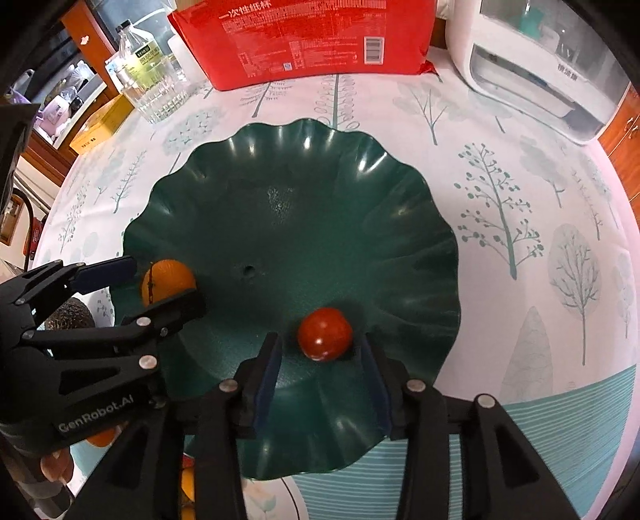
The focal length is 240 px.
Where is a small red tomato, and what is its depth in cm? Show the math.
Pixel: (325, 335)
Endpoints: (302, 350), (347, 320)
Size in the image = √((347 − 302)² + (350 − 320)²) = 54 px
Actual size ≈ 2.8 cm
Distance from the camera = focal length × actual size / size in the image = 240 × 2.8 / 54 = 12.4 cm
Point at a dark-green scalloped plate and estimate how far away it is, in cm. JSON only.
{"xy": [287, 221], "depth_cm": 15.9}
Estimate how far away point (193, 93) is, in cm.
26.0
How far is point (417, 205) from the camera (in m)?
0.135
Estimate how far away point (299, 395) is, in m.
0.128
